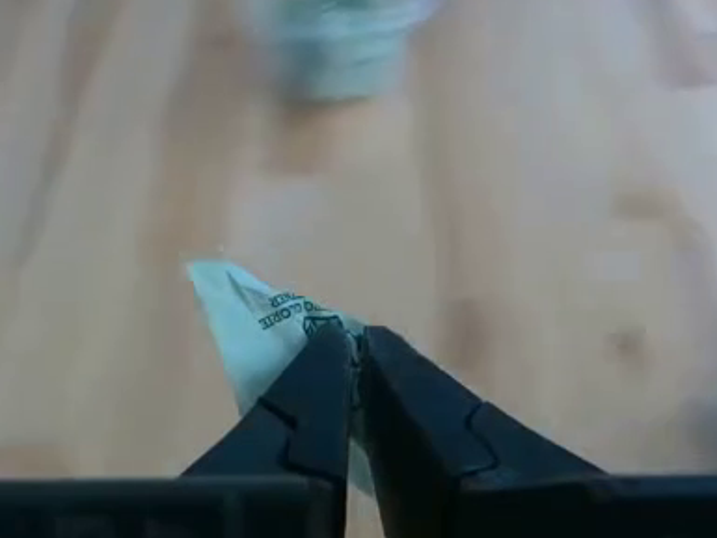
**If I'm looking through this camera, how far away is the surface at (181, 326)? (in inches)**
9.5 inches or so.

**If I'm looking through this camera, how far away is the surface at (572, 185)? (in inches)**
11.9 inches or so.

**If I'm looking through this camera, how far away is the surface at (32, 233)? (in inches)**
10.2 inches or so.

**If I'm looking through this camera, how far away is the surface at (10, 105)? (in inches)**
11.8 inches or so.

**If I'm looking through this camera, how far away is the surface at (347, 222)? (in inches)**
10.9 inches or so.

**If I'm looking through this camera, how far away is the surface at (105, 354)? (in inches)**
9.1 inches or so.

